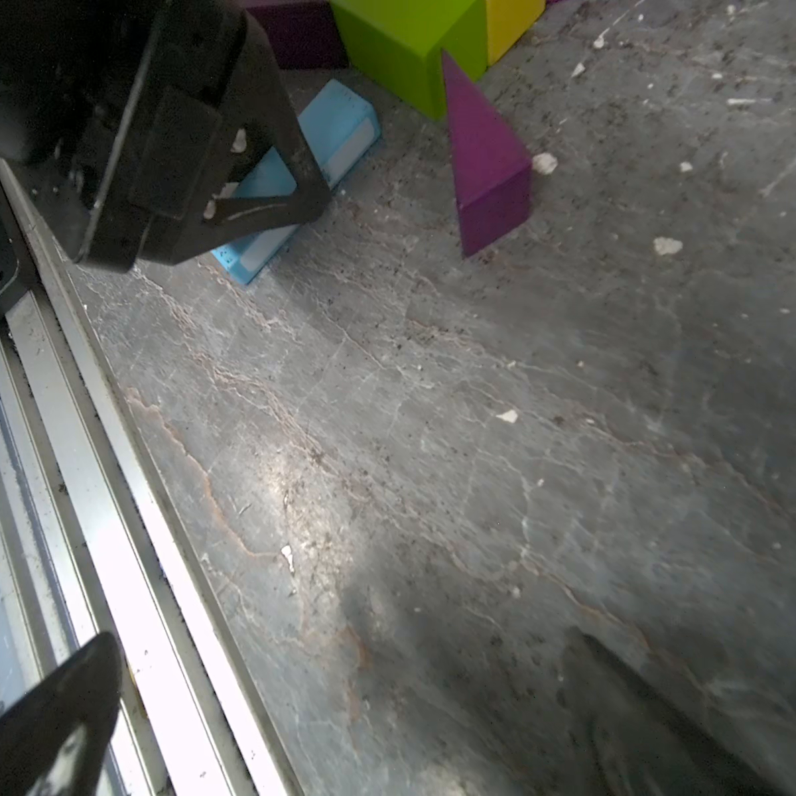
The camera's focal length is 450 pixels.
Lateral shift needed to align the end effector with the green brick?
Right 1.6 cm
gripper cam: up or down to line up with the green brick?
Up
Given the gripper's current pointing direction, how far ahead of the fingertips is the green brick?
Around 14.0 cm
